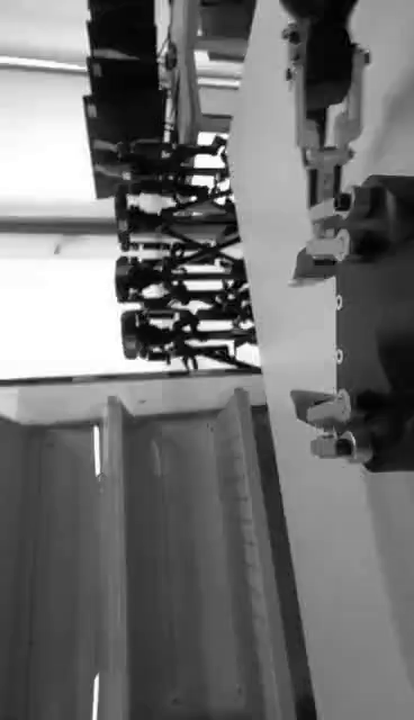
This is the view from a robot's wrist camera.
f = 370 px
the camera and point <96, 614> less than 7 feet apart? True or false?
True

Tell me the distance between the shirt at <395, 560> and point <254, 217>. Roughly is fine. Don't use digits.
Two feet

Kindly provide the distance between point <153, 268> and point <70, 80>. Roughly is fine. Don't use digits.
Six feet

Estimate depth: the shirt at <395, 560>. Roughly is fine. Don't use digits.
One foot

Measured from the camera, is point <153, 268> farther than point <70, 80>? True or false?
False

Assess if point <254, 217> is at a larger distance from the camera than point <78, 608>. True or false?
False

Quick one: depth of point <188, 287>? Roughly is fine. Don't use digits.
Five feet

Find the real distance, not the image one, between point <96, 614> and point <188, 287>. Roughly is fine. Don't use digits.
Four feet

